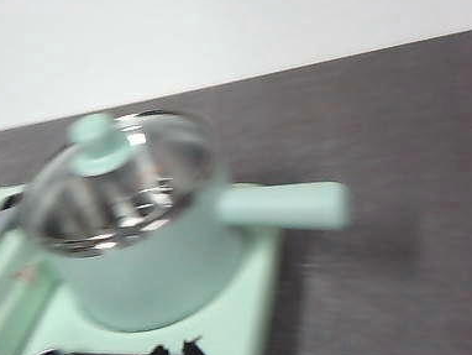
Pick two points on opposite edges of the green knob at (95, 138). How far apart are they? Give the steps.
Physical size ≈ 4.3 cm
Edge pixels: (88, 115), (107, 172)
Size in the image = sqrt((107 - 88)^2 + (172 - 115)^2) = 60 px
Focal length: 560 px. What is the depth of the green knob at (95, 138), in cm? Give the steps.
Distance = focal length * physical size / size in the image = 560 * 4.3 / 60 = 40.1 cm
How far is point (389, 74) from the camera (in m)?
0.652
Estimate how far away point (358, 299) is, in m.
0.428
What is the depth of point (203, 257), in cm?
38.2
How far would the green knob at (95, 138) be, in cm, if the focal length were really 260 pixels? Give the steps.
Distance = focal length * physical size / size in the image = 260 * 4.3 / 60 = 18.6 cm
